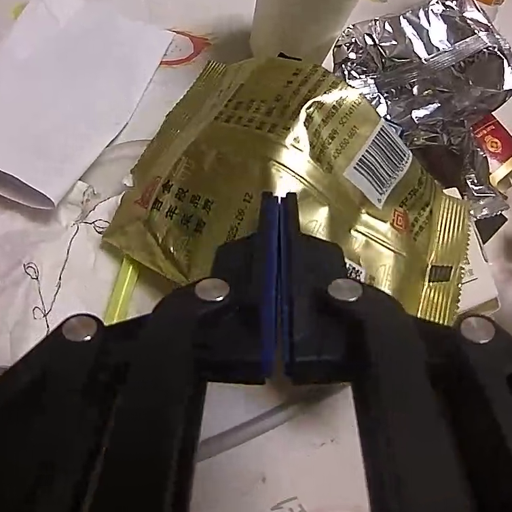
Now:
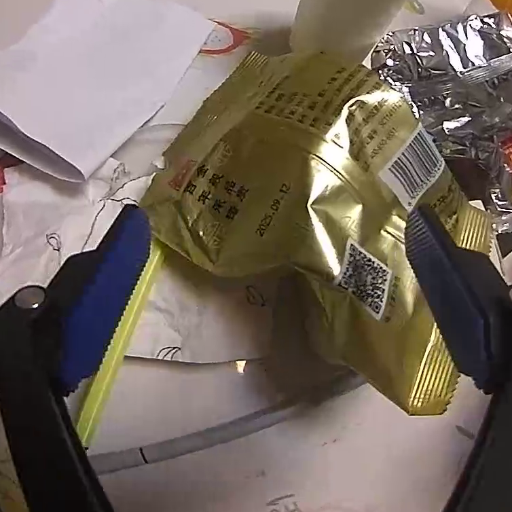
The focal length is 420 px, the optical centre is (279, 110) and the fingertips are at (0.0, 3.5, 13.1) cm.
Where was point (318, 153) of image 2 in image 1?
[279, 159]
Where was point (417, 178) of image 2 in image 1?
[384, 173]
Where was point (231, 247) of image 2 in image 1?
[201, 260]
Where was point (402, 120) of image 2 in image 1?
[363, 117]
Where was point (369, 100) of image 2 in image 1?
[327, 100]
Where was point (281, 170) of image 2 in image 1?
[243, 179]
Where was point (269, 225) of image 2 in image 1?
[236, 236]
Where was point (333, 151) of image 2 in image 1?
[293, 156]
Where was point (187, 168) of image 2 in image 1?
[153, 185]
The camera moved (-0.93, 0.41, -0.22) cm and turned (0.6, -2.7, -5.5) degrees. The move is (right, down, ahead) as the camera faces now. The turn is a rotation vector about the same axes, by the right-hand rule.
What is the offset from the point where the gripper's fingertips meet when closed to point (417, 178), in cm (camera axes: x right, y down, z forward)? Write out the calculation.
Match in image 1: (384, 173)
Lens distortion: too large to triangulate
Estimated depth ≈ 15.9 cm
Right of the camera ≈ 5.5 cm
Down from the camera ≈ 2.7 cm
Offset = (right, down, depth) - fingertips = (5.5, 2.7, 15.9) - (0.0, 3.5, 13.1) = (5.5, -0.8, 2.8) cm
Between the fingers? no
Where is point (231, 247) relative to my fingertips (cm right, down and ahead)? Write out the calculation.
Match in image 1: (201, 260)
Lens distortion: too large to triangulate
Estimated depth ≈ 14.8 cm
Right of the camera ≈ -1.8 cm
Down from the camera ≈ 5.0 cm
Offset = (right, down, depth) - fingertips = (-1.8, 5.0, 14.8) - (0.0, 3.5, 13.1) = (-1.8, 1.5, 1.7) cm
Between the fingers? no
